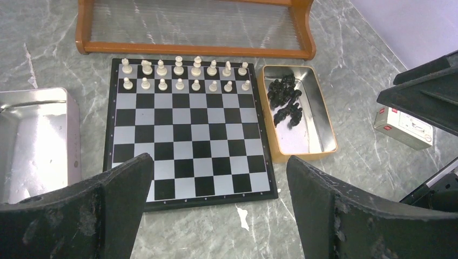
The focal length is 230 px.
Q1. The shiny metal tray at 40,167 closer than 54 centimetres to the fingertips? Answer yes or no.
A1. Yes

